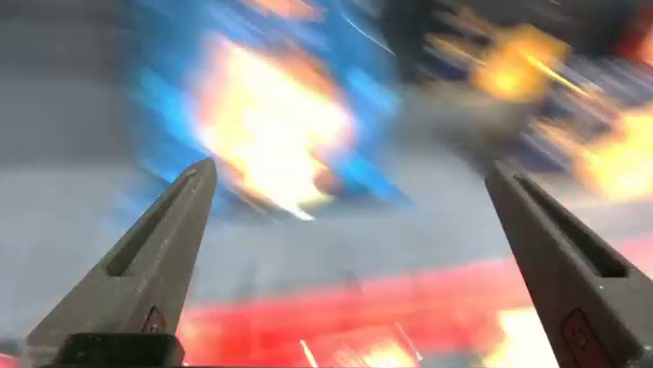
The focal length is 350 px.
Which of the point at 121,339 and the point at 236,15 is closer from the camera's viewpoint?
the point at 121,339

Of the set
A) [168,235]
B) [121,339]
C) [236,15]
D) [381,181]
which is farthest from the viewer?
[381,181]

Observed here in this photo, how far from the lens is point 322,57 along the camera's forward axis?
24.1 cm

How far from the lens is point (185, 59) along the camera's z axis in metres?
0.215

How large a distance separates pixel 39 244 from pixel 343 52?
243 mm

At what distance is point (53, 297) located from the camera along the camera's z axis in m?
0.209

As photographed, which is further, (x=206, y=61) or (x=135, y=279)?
(x=206, y=61)

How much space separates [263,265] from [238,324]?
41mm

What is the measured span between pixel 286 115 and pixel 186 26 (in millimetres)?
81

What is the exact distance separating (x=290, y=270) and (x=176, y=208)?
0.165 metres

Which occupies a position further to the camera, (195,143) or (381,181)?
(381,181)

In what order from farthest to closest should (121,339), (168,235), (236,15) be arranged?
(236,15) > (168,235) > (121,339)

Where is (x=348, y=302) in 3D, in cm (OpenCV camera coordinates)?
(1.5, 8.3, 24.7)

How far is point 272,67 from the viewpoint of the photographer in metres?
0.229

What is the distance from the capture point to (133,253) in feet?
0.263

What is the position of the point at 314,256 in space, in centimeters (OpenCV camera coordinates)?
(-0.8, 5.3, 25.9)

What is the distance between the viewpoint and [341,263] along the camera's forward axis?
0.854ft

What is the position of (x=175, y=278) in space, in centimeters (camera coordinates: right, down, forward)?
(-3.7, 2.3, 8.7)

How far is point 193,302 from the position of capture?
22.4 centimetres

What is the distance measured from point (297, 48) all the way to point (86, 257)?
195 millimetres

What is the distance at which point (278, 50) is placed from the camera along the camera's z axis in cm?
22.7

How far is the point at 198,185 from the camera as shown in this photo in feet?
0.342

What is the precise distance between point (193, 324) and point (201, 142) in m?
0.115
